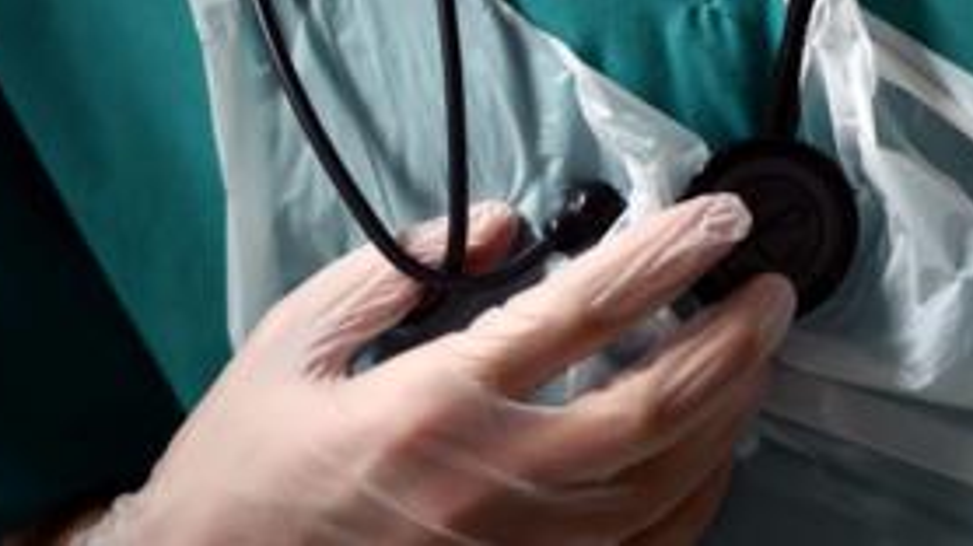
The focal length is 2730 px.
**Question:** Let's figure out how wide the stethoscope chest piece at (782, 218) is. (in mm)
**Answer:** 47

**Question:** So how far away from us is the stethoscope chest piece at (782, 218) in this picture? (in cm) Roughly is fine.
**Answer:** 73

